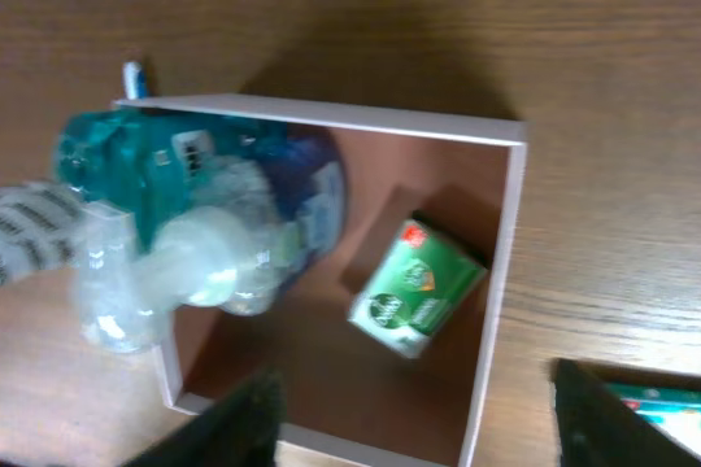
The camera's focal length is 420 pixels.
How far is the green packet at (x=427, y=274) from where the picture was taken, in metres?
Answer:
It's 0.261 m away.
Which direction, left or right, aligns the end effector with the green packet at (x=427, y=274)?
Answer:
Right for the green packet at (x=427, y=274).
